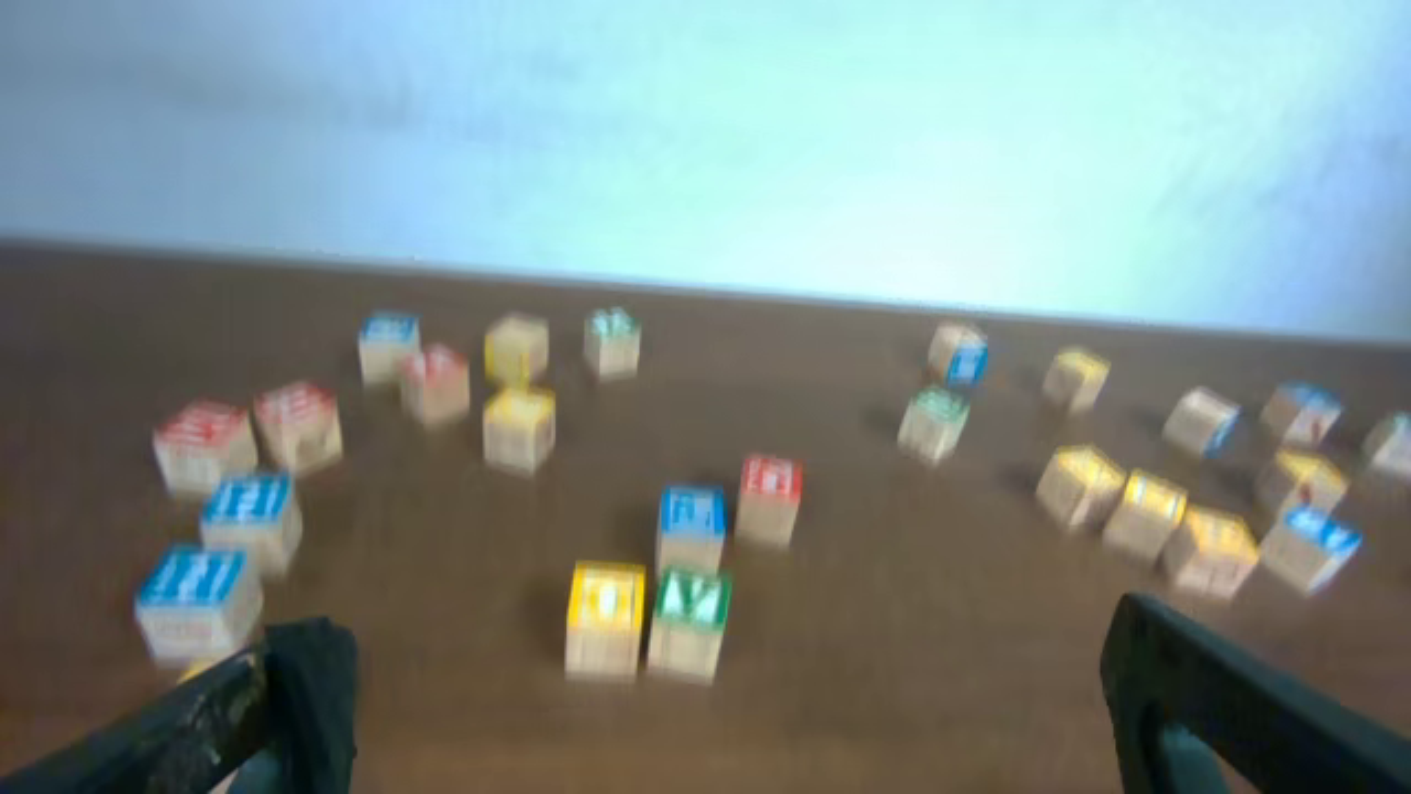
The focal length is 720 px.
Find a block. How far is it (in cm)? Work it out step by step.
Position in the image: (609, 585)
Opposite edges: (600, 676), (609, 564)
Apparent size = √((609 - 600)² + (676 - 564)²) = 112 px
Physical size ≈ 4.6 cm
Distance from the camera = focal length · physical size / apparent size = 720 · 4.6 / 112 = 29.6 cm
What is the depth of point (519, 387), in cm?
47.3
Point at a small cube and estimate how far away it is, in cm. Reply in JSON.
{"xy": [252, 519], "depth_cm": 30.5}
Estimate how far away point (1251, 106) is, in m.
0.597
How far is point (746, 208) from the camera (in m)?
0.603
